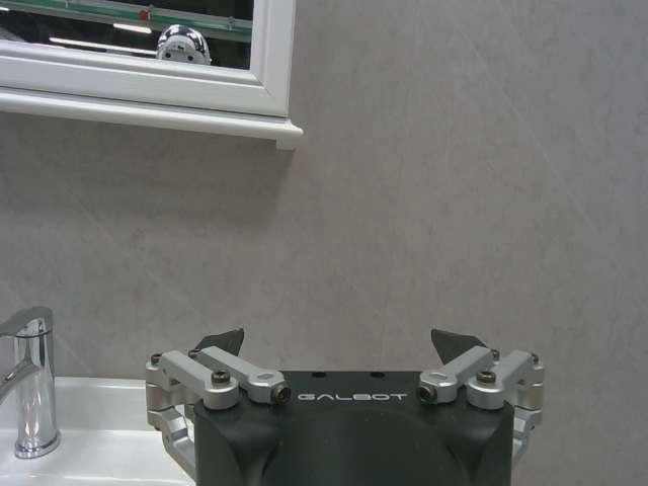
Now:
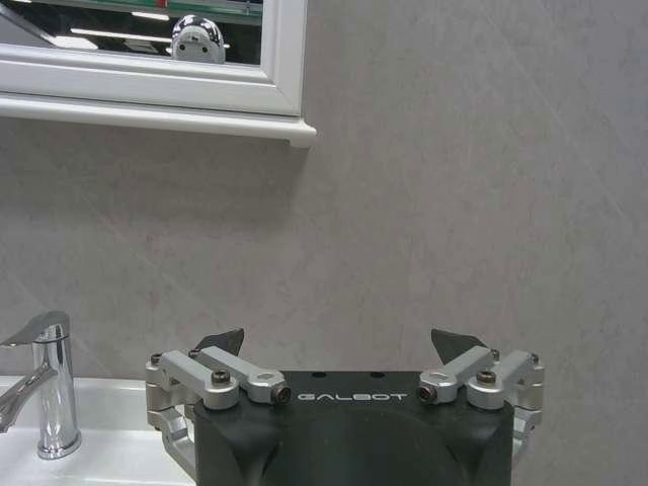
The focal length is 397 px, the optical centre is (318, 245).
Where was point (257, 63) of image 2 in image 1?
[245, 67]
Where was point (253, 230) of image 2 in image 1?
[239, 229]
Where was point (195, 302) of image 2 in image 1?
[180, 300]
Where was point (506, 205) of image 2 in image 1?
[481, 208]
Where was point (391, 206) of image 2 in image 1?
[372, 207]
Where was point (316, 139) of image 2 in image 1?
[302, 139]
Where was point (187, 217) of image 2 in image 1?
[174, 215]
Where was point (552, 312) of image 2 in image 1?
[525, 311]
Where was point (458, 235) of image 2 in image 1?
[436, 236]
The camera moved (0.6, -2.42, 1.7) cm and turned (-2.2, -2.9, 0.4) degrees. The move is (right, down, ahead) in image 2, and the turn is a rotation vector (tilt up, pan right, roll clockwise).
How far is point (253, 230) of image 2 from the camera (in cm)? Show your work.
Same point in image 1: (239, 229)
Lens distortion: small
Without the rotation = (239, 229) rotated by (2.2, 2.9, -0.4) degrees = (259, 214)
Parallax in y = 214 - 230 = -16 px
Pixels from centre = 214 - 245 = -31 px
Depth = (focal length * move down - pixels from centre * move ahead) / parallax = (397 * (-2.42) - (-31) * 1.7) / (-16) = (-960.74 - (-52.7)) / (-16) = -908.04 / (-16) = 56.8 cm
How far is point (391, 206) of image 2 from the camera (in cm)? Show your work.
Same point in image 1: (372, 207)
Lens distortion: small
Without the rotation = (372, 207) rotated by (2.2, 2.9, -0.4) degrees = (393, 191)
Parallax in y = 191 - 206 = -15 px
Pixels from centre = 191 - 245 = -54 px
Depth = (focal length * move down - pixels from centre * move ahead) / parallax = (397 * (-2.42) - (-54) * 1.7) / (-15) = (-960.74 - (-91.8)) / (-15) = -868.94 / (-15) = 57.9 cm
